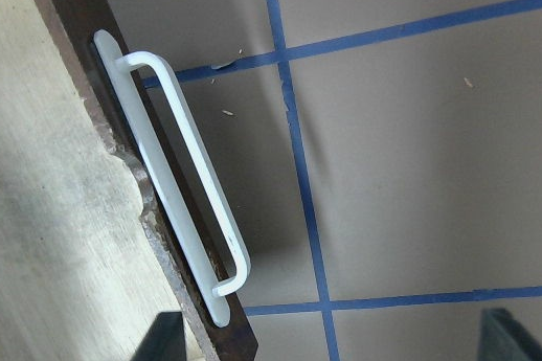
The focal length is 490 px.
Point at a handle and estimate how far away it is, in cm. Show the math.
Pixel: (118, 66)
Opposite edges: (132, 53), (231, 292)
Size in pixels = √((231 - 132)² + (292 - 53)²) = 259 px
Actual size ≈ 16.2 cm
Distance = focal length × actual size / size in pixels = 490 × 16.2 / 259 = 30.6 cm
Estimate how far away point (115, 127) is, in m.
0.29
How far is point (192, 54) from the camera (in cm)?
42.9
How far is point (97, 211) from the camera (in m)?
0.37
